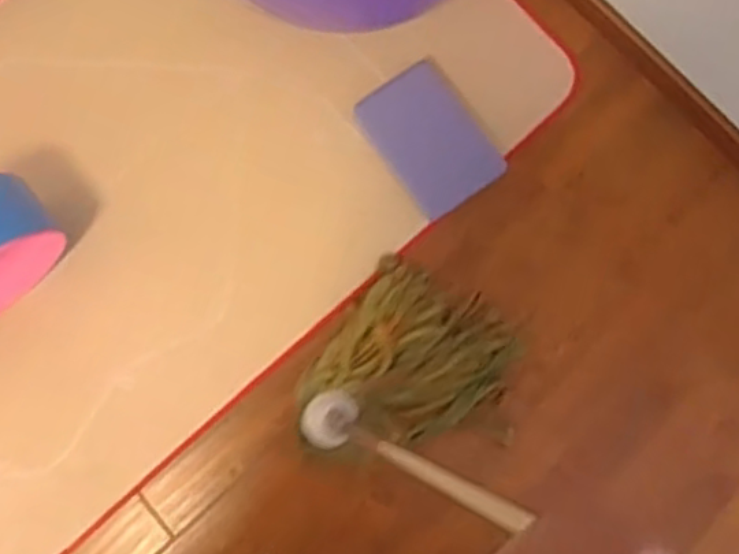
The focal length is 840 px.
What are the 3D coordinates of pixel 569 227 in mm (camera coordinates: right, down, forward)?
(315, -84, 1352)

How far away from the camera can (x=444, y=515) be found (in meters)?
1.283

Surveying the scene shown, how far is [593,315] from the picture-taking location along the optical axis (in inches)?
53.43

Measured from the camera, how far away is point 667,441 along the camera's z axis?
1358 mm

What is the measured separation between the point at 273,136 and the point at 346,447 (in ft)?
1.587

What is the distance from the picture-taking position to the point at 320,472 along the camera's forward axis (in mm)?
1329

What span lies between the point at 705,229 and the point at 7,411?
1114 mm

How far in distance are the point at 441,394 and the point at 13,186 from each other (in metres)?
0.689

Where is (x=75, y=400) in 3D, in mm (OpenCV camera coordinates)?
(-450, 182, 1292)

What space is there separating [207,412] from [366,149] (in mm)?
475

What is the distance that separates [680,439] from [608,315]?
0.210m

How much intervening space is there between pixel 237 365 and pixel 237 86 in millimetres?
436

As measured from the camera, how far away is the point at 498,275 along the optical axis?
1.338m

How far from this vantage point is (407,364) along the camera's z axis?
4.258 feet

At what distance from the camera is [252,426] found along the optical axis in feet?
4.342

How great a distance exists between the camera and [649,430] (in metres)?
1.359

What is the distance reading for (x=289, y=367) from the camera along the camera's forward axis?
1.310 meters

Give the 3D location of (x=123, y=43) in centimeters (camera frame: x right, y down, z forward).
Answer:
(-39.1, -37.2, 126.6)
